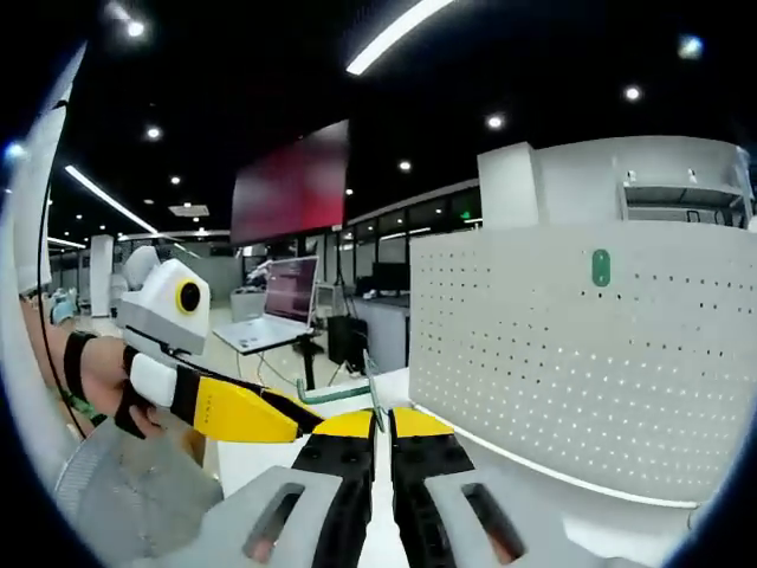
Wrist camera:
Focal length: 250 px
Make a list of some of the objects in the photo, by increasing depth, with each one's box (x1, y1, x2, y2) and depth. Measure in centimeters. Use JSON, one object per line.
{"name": "large display screen", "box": [231, 121, 348, 245], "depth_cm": 69.4}
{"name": "silver laptop", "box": [213, 256, 318, 355], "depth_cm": 86.3}
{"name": "black computer monitor", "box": [373, 263, 410, 291], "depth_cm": 307.4}

